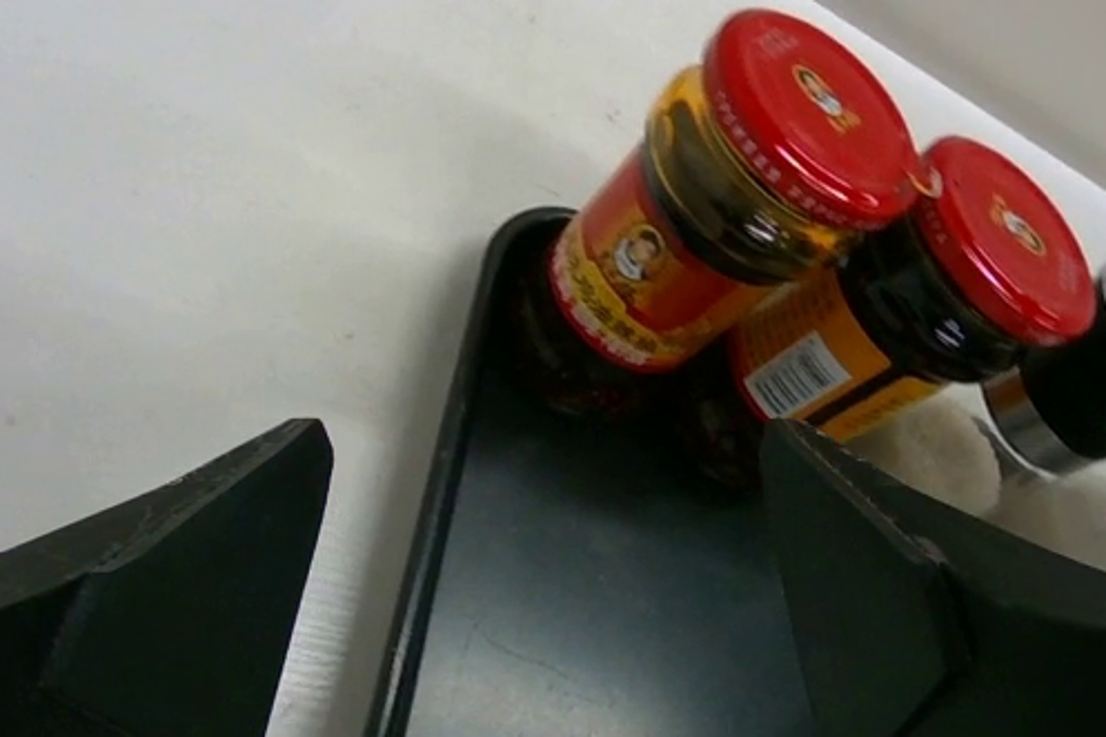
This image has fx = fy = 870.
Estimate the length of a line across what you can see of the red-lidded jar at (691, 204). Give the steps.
Actual span ≈ 13.1 cm
Edges: (514, 332), (872, 75)
Apparent span = √((872 - 514)² + (332 - 75)²) = 441 px
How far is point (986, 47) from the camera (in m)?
0.616
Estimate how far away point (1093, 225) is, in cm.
63.3
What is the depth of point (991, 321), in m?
0.226
